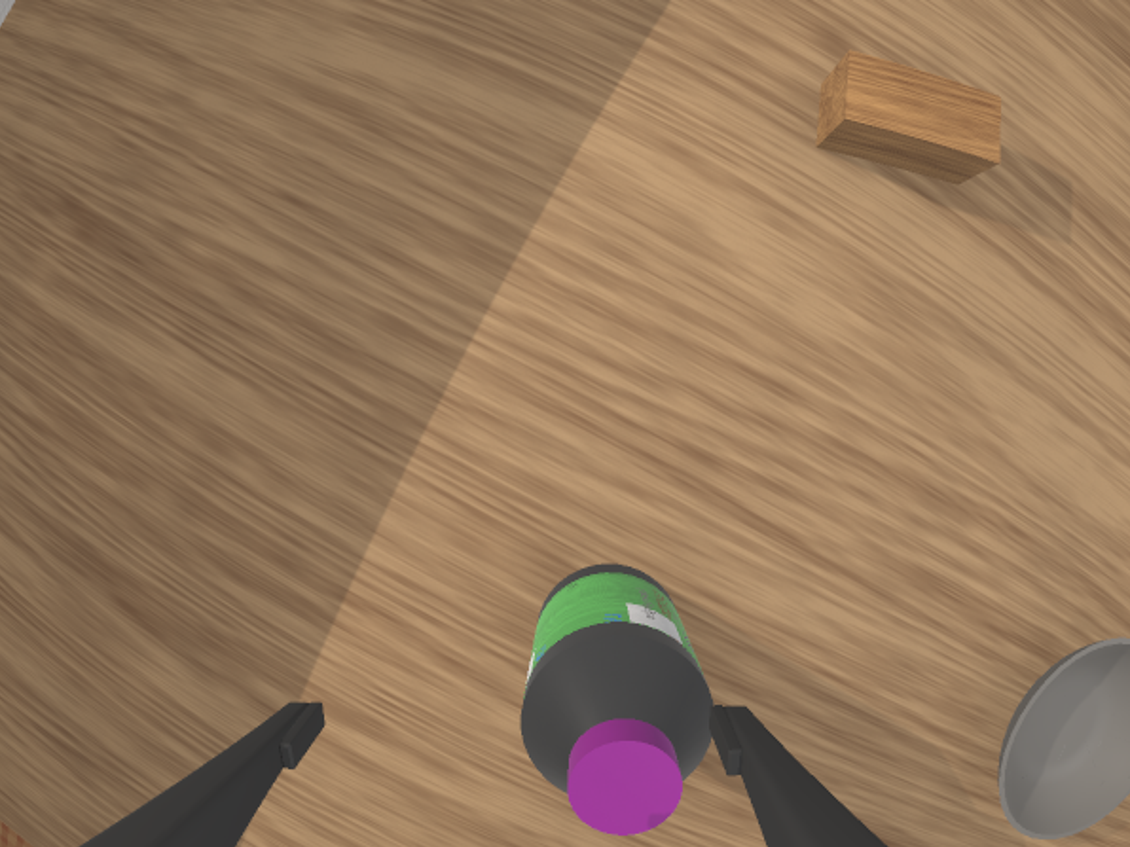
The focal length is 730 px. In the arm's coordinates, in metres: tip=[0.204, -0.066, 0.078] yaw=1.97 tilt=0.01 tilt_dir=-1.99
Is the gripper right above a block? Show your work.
Block: at (909, 120)
Spot straight below the gripper: (550, 537)
Gap right in the image ≈ 0.142 m
Gap up in the image ≈ 0.168 m
Image right, in the arm's axes = (cos(yaw), sin(yaw)) = (cos(1.97), sin(1.97)) = (-0.389, 0.921)
Image up, in the arm's axes = (-sin(yaw), cos(yaw)) = (-0.921, -0.389)
Move = gap right × image right + gap up × image up = 0.142 × (-0.389, 0.921) + 0.168 × (-0.921, -0.389) = (-0.210, 0.065) m
Target = tip + move = (0.204, -0.066) + (-0.210, 0.065) = (-0.006, -0.001) m
Length of the move = √((-0.210)² + 0.065²) = 0.220 m
Lined up (within 0.02 m)? 0.220 ≥ 0.02, so no
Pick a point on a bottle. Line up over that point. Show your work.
Bottle: at (615, 700)
Spot straight below the gripper: (550, 537)
Gap right in the image ≈ 0.021 m
Gap up in the image ≈ -0.024 m
Image right, in the arm's axes = (cos(yaw), sin(yaw)) = (cos(1.97), sin(1.97)) = (-0.389, 0.921)
Image up, in the arm's axes = (-sin(yaw), cos(yaw)) = (-0.921, -0.389)
Move = gap right × image right + gap up × image up = 0.021 × (-0.389, 0.921) + (-0.024) × (-0.921, -0.389) = (0.014, 0.029) m
Target = tip + move = (0.204, -0.066) + (0.014, 0.029) = (0.218, -0.037) m
Length of the move = √(0.014² + 0.029²) = 0.032 m
Already lined up (within 0.02 m)? 0.032 ≥ 0.02, so no
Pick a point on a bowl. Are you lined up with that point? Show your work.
Bowl: at (1083, 738)
Spot straight below the gripper: (550, 537)
Gap right in the image ≈ 0.281 m
Gap up in the image ≈ -0.122 m
Image right, in the arm's axes = (cos(yaw), sin(yaw)) = (cos(1.97), sin(1.97)) = (-0.389, 0.921)
Image up, in the arm's axes = (-sin(yaw), cos(yaw)) = (-0.921, -0.389)
Move = gap right × image right + gap up × image up = 0.281 × (-0.389, 0.921) + (-0.122) × (-0.921, -0.389) = (0.003, 0.306) m
Target = tip + move = (0.204, -0.066) + (0.003, 0.306) = (0.207, 0.240) m
Length of the move = √(0.003² + 0.306²) = 0.306 m
Lined up (within 0.02 m)? 0.306 ≥ 0.02, so no
